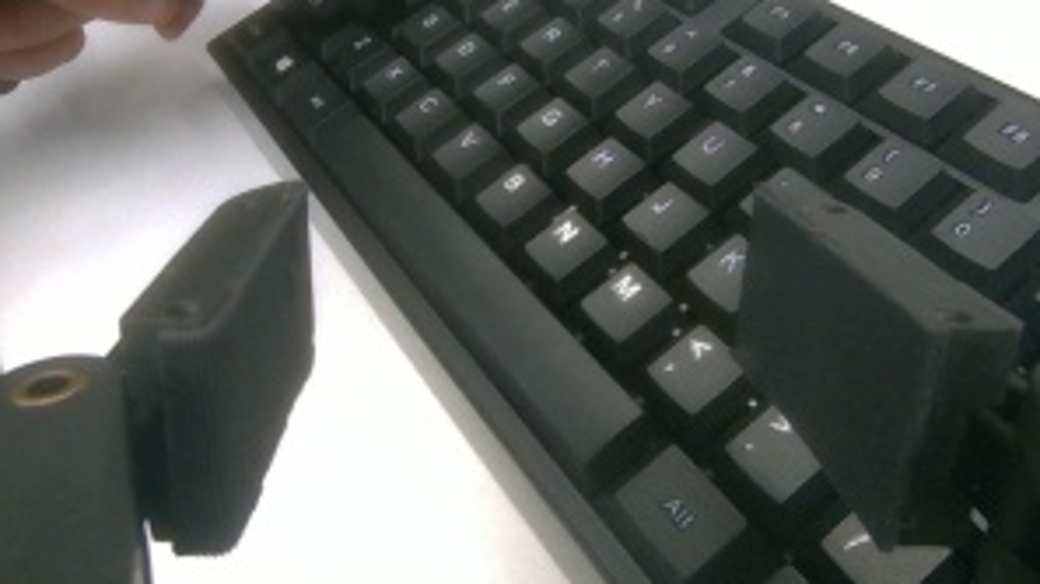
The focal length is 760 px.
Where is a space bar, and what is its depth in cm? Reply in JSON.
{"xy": [576, 407], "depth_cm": 13.8}
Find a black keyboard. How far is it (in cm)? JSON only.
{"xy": [534, 134], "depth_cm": 17.9}
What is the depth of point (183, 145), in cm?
24.5
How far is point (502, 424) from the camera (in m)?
0.145
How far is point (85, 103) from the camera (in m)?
0.274
